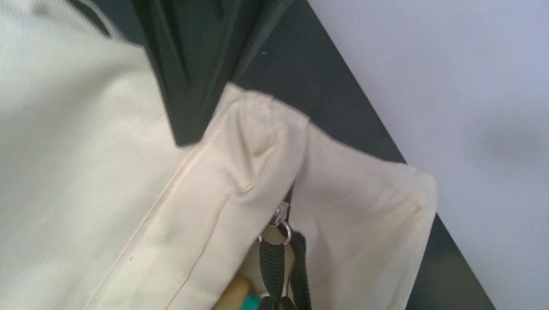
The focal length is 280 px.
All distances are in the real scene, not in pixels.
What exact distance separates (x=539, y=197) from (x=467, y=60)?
216mm

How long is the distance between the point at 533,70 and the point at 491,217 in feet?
0.714

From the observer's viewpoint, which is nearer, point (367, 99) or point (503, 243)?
point (503, 243)

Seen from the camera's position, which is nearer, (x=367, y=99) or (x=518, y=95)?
(x=518, y=95)

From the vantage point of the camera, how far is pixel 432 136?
0.477m

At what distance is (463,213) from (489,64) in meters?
0.236

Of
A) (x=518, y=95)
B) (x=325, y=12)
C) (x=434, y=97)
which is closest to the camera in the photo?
(x=518, y=95)

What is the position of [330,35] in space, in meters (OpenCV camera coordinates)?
(0.129, -0.265, 0.610)

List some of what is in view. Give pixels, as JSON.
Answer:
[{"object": "small metal ring", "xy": [283, 227]}]

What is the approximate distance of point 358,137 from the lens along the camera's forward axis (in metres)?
0.476

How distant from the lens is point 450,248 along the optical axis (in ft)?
1.474

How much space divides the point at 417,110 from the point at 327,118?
0.545 ft

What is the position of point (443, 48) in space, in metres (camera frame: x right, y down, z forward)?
(0.272, -0.170, 0.439)

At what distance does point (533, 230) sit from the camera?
39.0 centimetres

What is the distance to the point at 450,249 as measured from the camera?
44.7 centimetres

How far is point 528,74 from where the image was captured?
1.195 feet

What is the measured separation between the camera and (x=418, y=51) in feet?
1.542

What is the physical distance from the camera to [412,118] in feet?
1.636
